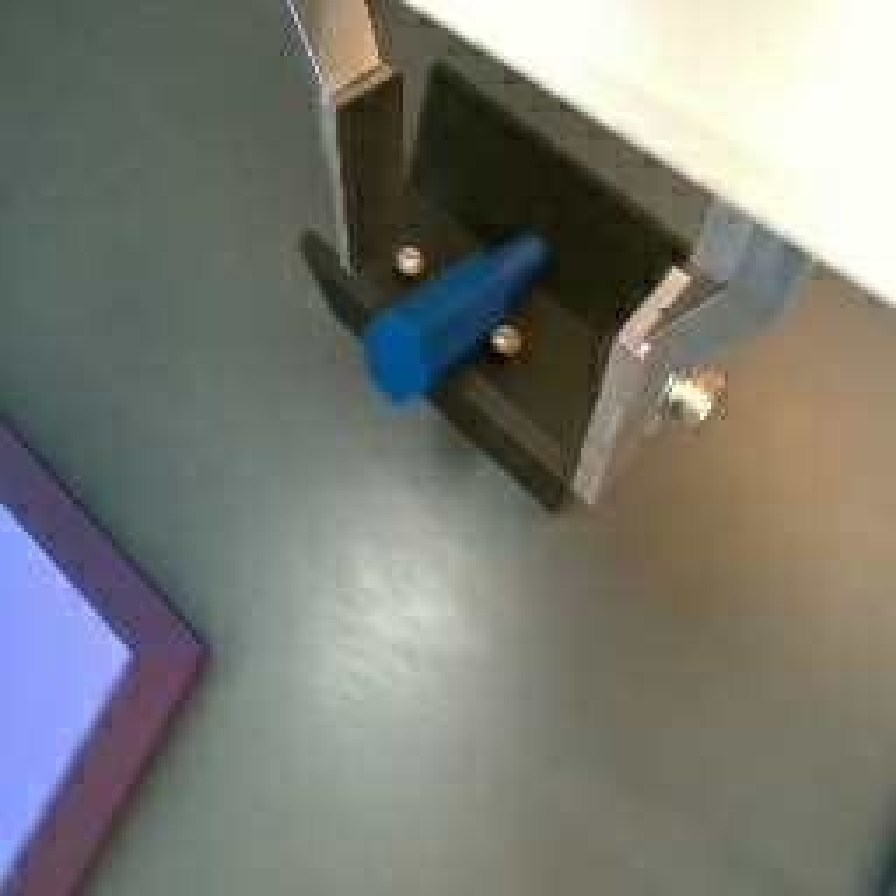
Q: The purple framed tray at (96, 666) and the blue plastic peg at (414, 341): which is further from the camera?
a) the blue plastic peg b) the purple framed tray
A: b) the purple framed tray
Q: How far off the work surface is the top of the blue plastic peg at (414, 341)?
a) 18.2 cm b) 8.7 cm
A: b) 8.7 cm
